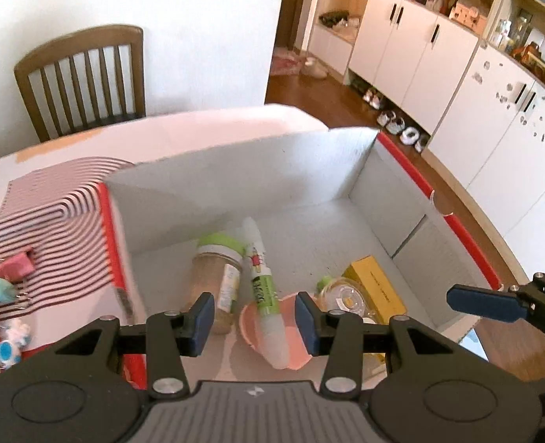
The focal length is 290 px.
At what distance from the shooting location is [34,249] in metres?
0.24

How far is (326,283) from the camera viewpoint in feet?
0.88

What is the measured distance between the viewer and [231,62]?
1.02 m

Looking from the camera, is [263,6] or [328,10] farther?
[328,10]

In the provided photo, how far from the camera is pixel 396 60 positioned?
172.8 centimetres

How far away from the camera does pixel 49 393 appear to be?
0.141 feet

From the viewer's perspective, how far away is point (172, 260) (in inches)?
10.72

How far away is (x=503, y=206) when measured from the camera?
134.6 cm

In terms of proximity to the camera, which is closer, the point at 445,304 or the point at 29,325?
the point at 29,325

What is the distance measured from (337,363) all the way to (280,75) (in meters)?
2.52

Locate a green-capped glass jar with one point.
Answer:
[217, 271]

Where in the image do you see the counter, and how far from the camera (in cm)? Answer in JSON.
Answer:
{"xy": [199, 124], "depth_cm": 40.7}

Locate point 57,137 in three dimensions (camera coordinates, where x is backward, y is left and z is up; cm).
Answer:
(-82.1, 77.2, 31.2)

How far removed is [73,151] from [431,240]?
46.3 cm

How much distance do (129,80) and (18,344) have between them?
95.6cm

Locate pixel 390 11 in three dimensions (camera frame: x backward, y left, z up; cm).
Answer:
(-157.7, -87.0, 149.7)

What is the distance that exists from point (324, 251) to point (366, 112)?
2.10m

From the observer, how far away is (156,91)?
967 mm

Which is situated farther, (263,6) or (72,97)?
(263,6)
